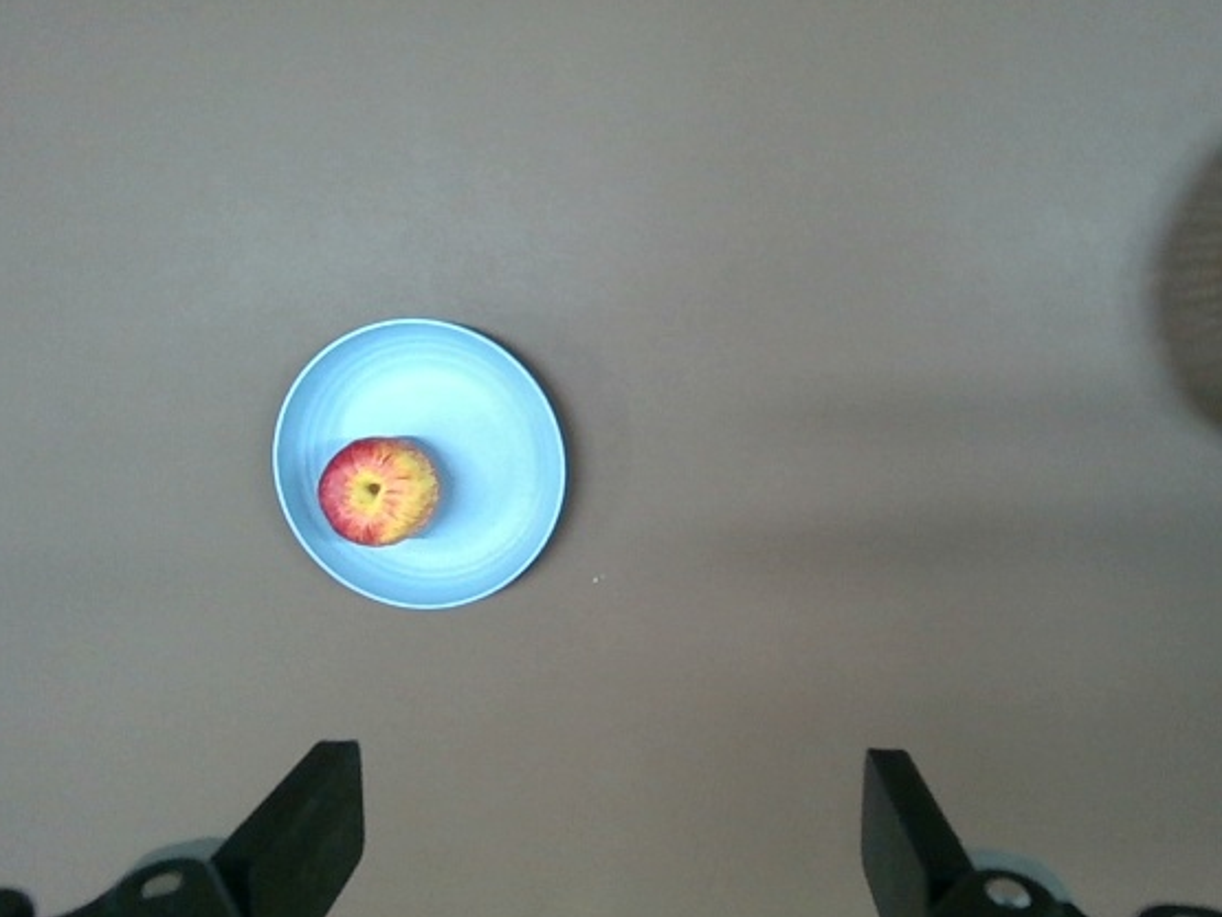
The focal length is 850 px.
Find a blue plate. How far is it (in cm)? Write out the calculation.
Pixel: (425, 379)
Opposite edges: (273, 463), (563, 463)
Size in pixels = 563 − 273 = 290 px
Real size ≈ 19.8 cm
Depth = focal length × real size ÷ size in pixels = 850 × 19.8 ÷ 290 = 58.0 cm
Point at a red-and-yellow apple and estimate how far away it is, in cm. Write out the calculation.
Pixel: (381, 487)
Opposite edges: (326, 516), (432, 463)
Size in pixels = √((432 − 326)² + (516 − 463)²) = 119 px
Real size ≈ 7.4 cm
Depth = focal length × real size ÷ size in pixels = 850 × 7.4 ÷ 119 = 52.9 cm
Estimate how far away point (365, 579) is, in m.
0.595
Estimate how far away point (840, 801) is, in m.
0.640
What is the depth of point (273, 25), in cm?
54.7
